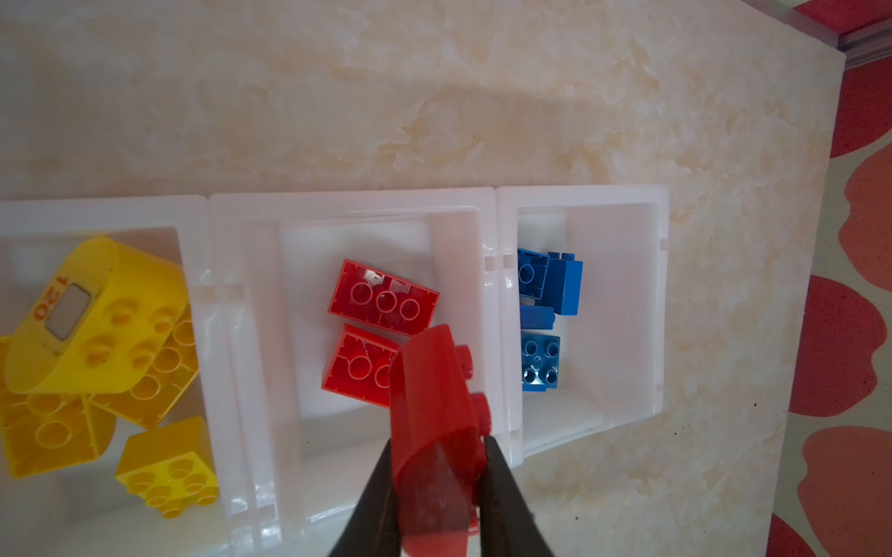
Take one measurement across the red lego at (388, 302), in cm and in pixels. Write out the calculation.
Actual span ≈ 6.3 cm
Edges: (336, 285), (432, 316)
Apparent span = √((432 - 336)² + (316 - 285)²) = 101 px
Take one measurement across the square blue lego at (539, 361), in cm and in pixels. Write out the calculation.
Actual span ≈ 3.5 cm
Edges: (538, 391), (540, 334)
Apparent span = √((540 - 538)² + (391 - 334)²) = 57 px
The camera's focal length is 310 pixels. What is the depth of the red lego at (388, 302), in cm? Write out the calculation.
Distance = focal length · actual span / apparent span = 310 · 6.3 / 101 = 19.3 cm
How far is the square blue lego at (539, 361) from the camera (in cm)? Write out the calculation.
Distance = focal length · actual span / apparent span = 310 · 3.5 / 57 = 19.0 cm
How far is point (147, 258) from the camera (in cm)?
14.2
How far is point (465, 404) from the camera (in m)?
0.071
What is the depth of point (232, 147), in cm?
18.3
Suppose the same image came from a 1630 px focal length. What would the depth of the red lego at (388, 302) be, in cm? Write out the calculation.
Distance = focal length · actual span / apparent span = 1630 · 6.3 / 101 = 101.7 cm
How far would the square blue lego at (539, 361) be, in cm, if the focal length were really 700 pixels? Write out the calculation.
Distance = focal length · actual span / apparent span = 700 · 3.5 / 57 = 43.0 cm
